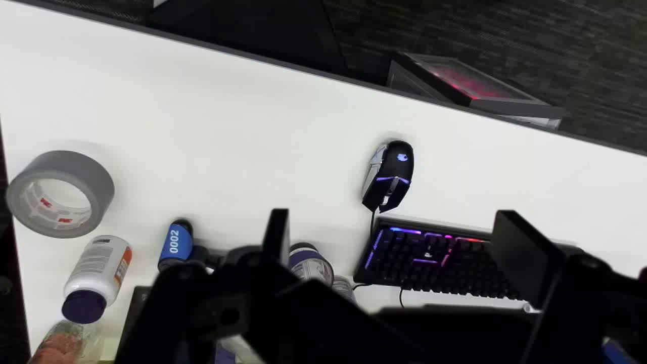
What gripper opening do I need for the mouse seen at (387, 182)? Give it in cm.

6.3 centimeters

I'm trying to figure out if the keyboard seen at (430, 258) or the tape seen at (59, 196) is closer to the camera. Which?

The tape

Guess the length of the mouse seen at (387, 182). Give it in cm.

11.2 centimeters

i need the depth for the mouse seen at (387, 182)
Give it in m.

0.526 meters

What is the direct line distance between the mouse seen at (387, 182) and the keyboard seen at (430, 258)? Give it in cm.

20.4 centimeters

